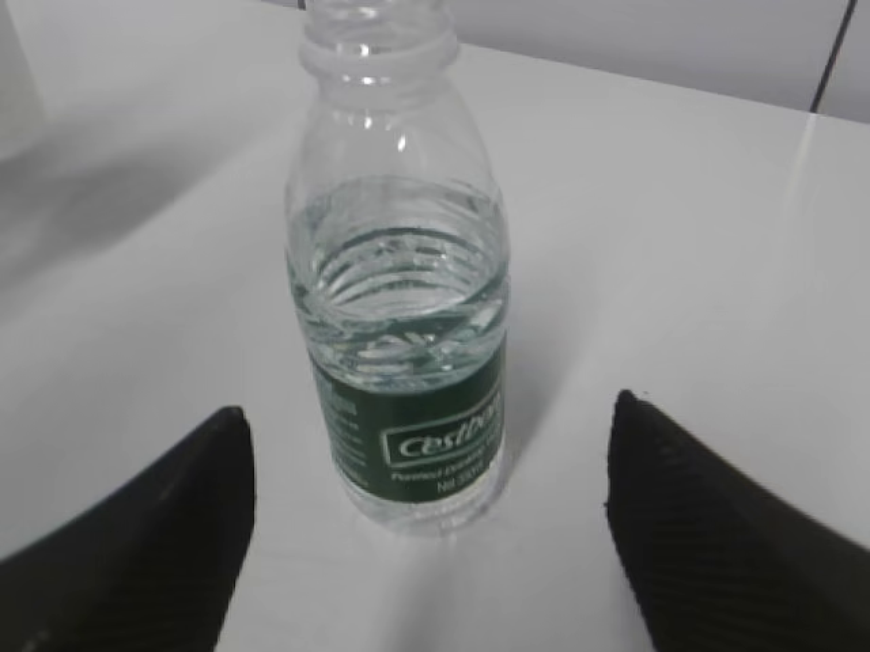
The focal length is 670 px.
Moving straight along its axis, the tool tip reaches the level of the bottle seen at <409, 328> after 5.2 cm.
